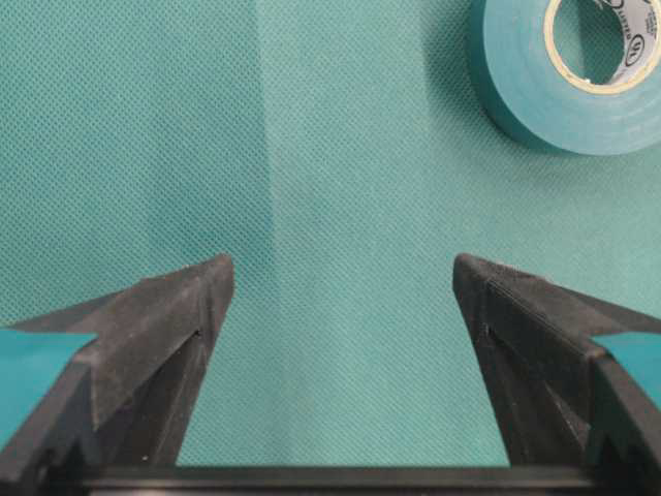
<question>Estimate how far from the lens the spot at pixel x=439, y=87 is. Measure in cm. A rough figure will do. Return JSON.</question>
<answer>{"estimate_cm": 21}</answer>
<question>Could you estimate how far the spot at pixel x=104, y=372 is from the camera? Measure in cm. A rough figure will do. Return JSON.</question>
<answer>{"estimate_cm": 10}</answer>
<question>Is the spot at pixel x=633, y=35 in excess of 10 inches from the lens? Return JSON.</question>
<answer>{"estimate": false}</answer>
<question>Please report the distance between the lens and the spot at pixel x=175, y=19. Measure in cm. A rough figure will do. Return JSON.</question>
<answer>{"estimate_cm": 20}</answer>
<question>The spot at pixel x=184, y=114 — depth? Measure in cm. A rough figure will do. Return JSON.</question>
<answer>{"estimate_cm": 20}</answer>
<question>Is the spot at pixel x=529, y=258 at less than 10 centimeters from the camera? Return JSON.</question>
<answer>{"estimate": false}</answer>
